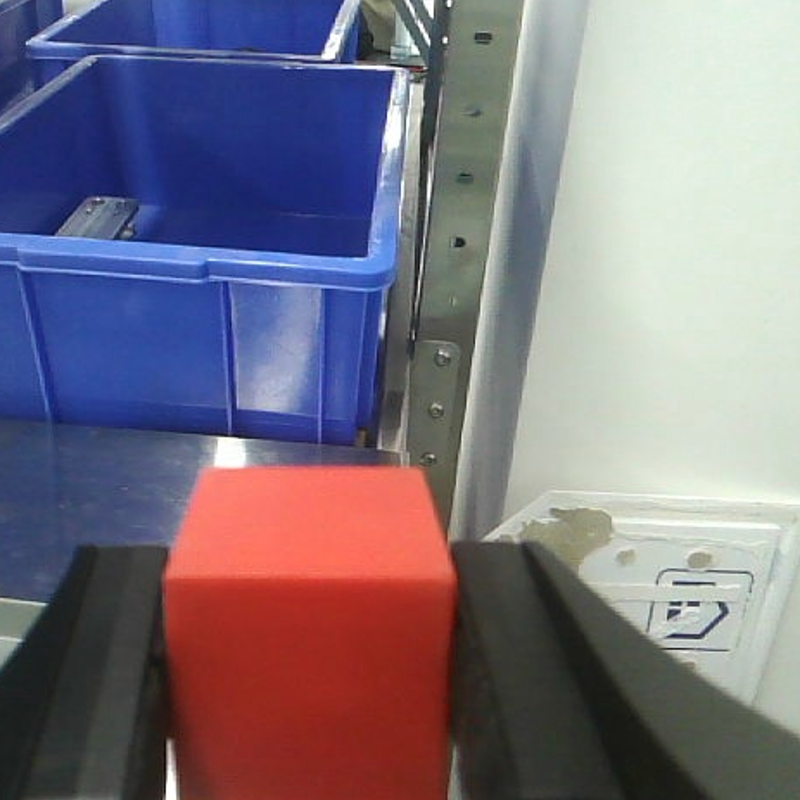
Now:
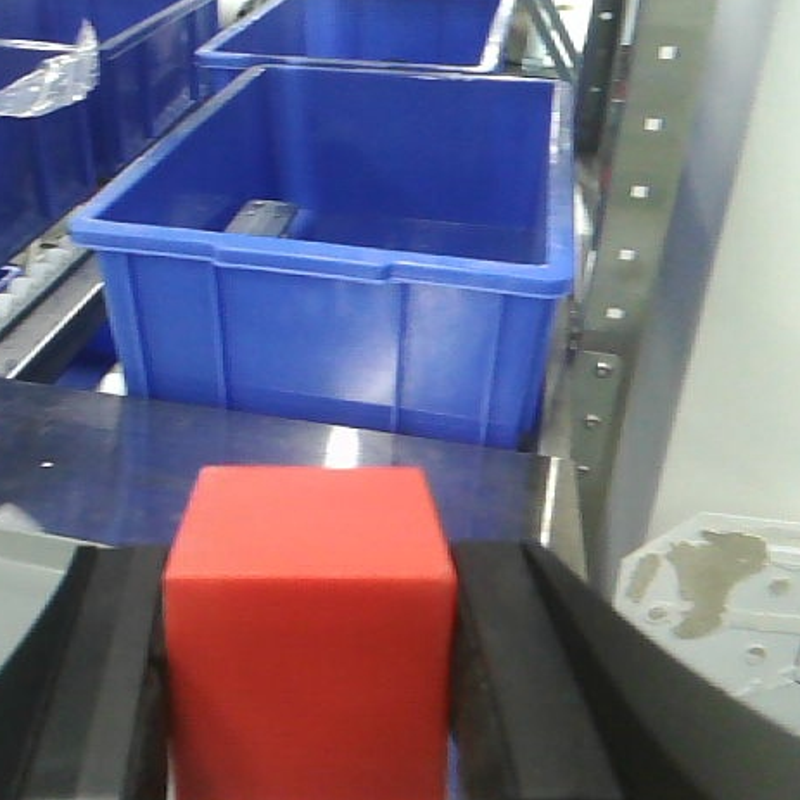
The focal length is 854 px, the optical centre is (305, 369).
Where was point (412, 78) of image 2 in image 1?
[250, 68]
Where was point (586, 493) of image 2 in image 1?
[436, 480]
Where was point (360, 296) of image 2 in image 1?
[179, 296]
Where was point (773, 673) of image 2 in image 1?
hidden
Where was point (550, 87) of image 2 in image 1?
[389, 75]
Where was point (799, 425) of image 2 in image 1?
[634, 401]
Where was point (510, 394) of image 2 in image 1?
[342, 390]
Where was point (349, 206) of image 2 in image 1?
[198, 200]
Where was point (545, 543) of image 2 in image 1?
hidden
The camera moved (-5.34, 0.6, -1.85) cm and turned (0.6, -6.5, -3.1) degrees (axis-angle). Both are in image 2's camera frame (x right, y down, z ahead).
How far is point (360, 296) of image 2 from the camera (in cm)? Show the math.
In image 1: (179, 296)
Lens distortion: small
Without the rotation = (179, 296) rotated by (-0.6, 6.5, 3.1) degrees = (281, 302)
Disparity in x = 281 − 360 = -79 px
Pixels from centre = 281 − 305 = -24 px
Depth = (focal length × move right − pixels from centre × move ahead) ÷ disparity = (854 × (-5.34) − (-24) × (-1.85)) ÷ (-79) = (-4560.36 − 44.4) ÷ (-79) = -4604.76 ÷ (-79) = 58.3 cm
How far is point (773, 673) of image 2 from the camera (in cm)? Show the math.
In image 1: hidden, so can't triangulate
Depth ≈ 86.0 cm
